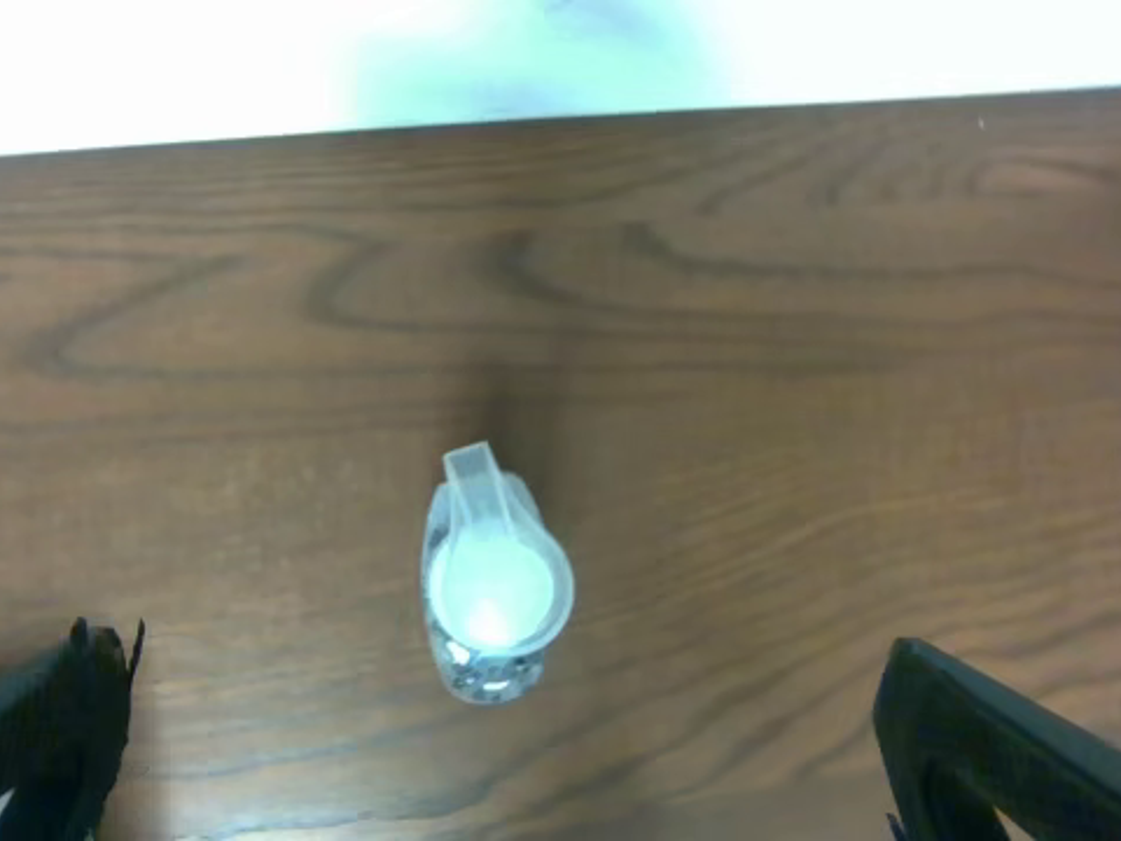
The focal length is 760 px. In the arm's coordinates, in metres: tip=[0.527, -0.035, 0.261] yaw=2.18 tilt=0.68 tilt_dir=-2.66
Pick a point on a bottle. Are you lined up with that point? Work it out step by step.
Bottle: at (498, 575)
Where the gripper would land if lowered straight down: (454, 642)
Error right in the image ≈ 0.013 m
Error up in the image ≈ 0.020 m
Image right, in the arm's axes = (cos(yaw), sin(yaw)) = (cos(2.18), sin(2.18)) = (-0.572, 0.820)
Image up, in the arm's axes = (-sin(yaw), cos(yaw)) = (-0.820, -0.572)
Move = error right × image right + error up × image up = 0.013 × (-0.572, 0.820) + 0.020 × (-0.820, -0.572) = (-0.024, -0.001) m
Target = tip + move = (0.527, -0.035) + (-0.024, -0.001) = (0.503, -0.036) m
Distance to move = √((-0.024)² + (-0.001)²) = 0.024 m
Lined up (within 0.02 m)? 0.024 ≥ 0.02, so no
